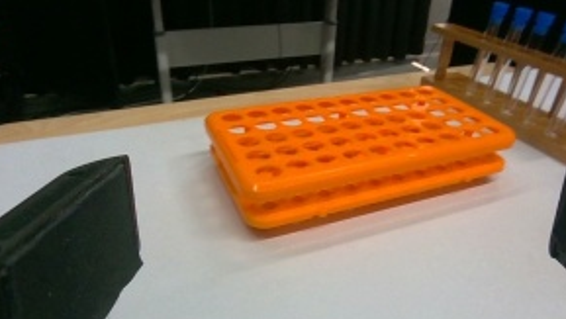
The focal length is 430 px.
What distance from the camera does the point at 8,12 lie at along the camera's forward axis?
1.772m

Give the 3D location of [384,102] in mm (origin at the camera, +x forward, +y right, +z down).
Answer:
(400, 97, -54)

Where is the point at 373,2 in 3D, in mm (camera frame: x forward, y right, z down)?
(2479, 533, -925)

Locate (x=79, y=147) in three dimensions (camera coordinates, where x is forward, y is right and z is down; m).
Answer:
(0.411, -0.192, -0.011)

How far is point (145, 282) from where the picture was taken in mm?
266

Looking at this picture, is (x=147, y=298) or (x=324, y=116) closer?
(x=147, y=298)

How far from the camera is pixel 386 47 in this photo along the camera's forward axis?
2.701m

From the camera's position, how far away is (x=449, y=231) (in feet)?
1.031

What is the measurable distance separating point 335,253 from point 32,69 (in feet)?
6.488

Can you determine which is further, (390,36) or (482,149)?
(390,36)

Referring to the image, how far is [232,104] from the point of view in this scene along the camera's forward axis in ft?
1.836

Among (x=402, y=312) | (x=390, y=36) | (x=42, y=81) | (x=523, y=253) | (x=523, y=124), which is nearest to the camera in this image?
(x=402, y=312)

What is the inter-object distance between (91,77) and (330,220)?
1624 mm

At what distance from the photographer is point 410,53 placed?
2.801 meters

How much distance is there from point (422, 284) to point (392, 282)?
0.019 m

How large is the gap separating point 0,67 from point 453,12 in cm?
183.3

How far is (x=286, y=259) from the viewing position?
28.6cm

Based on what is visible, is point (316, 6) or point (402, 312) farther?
point (316, 6)

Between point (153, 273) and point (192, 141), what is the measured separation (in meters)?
0.177

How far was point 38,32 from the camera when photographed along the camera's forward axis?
68.29 inches

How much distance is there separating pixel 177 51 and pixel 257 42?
349 mm

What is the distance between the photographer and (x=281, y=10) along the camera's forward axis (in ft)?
7.269

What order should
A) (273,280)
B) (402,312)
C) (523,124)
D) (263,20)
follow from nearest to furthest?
1. (402,312)
2. (273,280)
3. (523,124)
4. (263,20)
